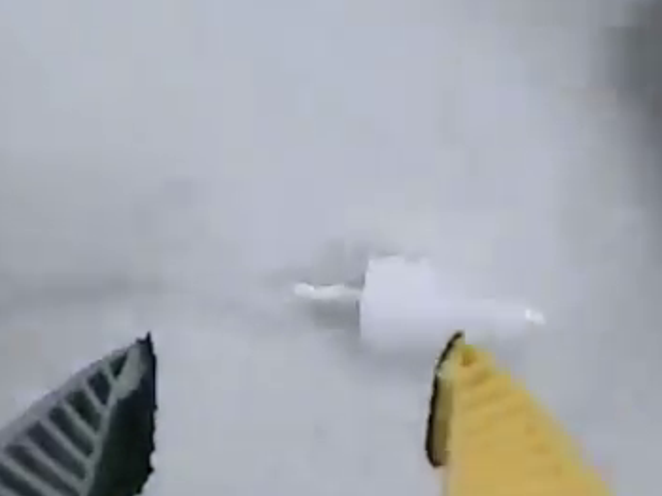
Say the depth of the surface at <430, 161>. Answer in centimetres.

Maybe 21 centimetres.

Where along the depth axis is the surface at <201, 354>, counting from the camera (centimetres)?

I'd estimate 22 centimetres.

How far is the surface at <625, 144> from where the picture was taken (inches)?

Somewhere near 8 inches.

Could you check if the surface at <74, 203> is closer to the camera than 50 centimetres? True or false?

True.

